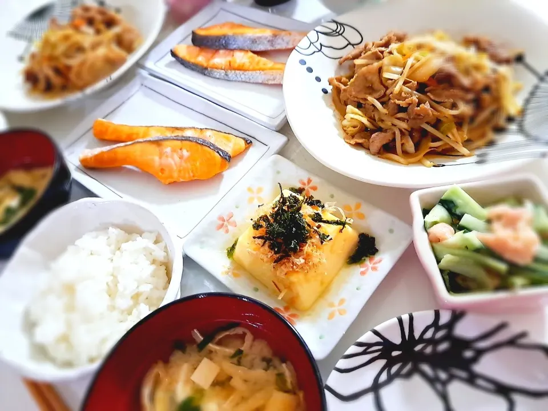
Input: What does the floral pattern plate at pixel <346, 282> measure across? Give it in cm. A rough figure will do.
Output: ~14cm
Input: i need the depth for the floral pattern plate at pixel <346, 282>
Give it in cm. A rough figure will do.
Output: ~45cm
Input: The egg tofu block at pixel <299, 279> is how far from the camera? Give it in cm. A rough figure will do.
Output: ~44cm
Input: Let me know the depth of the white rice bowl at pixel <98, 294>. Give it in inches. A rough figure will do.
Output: ~15in
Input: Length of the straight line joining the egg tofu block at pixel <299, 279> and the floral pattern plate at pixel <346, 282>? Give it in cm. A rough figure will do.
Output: ~4cm
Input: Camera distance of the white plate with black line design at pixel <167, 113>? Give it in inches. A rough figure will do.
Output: ~21in
